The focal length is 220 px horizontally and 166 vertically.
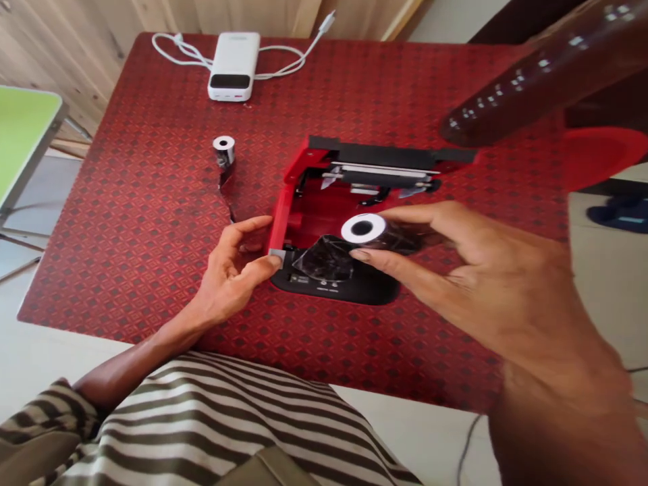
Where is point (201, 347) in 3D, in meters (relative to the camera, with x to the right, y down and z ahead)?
(-0.156, 0.193, 0.262)

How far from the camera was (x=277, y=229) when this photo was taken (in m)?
0.235

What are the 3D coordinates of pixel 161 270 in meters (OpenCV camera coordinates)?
(-0.216, 0.055, 0.250)

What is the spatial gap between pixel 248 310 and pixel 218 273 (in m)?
0.123

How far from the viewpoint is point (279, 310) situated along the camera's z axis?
0.986 feet

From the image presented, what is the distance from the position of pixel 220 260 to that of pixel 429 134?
427 millimetres

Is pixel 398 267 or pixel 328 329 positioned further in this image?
pixel 328 329

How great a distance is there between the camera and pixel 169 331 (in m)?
0.185

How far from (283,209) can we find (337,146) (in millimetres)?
88

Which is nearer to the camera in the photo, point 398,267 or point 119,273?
point 398,267

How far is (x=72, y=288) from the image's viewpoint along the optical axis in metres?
0.195

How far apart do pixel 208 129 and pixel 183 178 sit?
0.124 metres

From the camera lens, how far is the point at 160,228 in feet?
0.849

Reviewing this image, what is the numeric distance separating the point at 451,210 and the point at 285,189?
138 mm

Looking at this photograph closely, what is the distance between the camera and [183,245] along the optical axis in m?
0.268

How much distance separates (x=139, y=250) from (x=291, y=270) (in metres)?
0.224

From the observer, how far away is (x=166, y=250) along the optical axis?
0.256 meters

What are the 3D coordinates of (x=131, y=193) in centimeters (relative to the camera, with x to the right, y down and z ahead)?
(-28.0, -10.4, 25.1)

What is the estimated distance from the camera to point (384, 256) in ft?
0.678

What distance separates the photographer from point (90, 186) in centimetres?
22.8
